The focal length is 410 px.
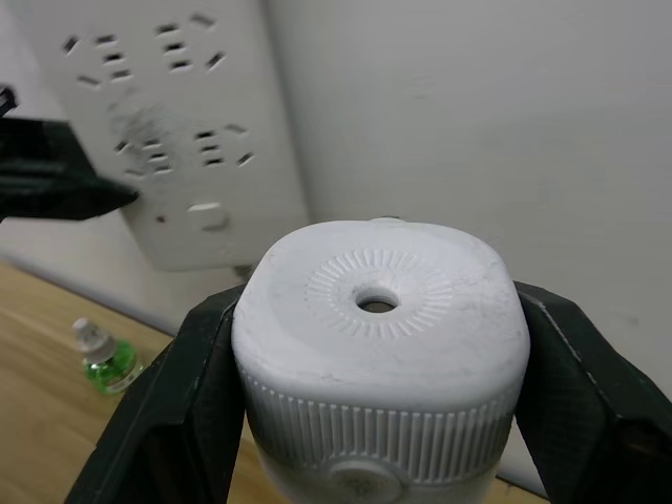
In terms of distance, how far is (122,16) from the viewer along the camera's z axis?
14.9 cm

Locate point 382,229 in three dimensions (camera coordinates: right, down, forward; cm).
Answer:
(1.1, -0.5, 9.9)

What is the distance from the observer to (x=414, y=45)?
15.2 centimetres

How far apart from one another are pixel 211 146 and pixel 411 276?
0.420 ft

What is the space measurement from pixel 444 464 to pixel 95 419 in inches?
15.08

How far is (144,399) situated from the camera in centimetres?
6.1

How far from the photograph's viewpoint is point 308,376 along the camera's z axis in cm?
6.5

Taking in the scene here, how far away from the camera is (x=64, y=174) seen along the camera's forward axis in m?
0.183

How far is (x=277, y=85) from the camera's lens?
172 millimetres

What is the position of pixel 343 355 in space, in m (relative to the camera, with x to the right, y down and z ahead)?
(0.001, 0.017, 0.067)

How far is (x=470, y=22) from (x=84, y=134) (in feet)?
0.530

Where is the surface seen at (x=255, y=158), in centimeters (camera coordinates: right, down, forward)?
(-3.6, -4.1, 18.3)

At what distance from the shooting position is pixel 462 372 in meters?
0.064

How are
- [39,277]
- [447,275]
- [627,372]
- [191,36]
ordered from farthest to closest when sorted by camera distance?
[39,277], [191,36], [447,275], [627,372]

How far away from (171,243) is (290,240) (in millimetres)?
136

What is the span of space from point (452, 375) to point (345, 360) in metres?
0.017

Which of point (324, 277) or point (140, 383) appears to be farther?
point (324, 277)

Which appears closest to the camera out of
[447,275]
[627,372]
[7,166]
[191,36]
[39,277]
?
[627,372]

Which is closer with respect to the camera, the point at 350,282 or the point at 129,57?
the point at 350,282

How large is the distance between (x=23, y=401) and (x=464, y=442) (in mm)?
450

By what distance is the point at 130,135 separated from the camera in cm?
17.6

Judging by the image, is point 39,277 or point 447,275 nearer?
point 447,275

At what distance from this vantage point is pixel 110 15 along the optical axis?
149 mm
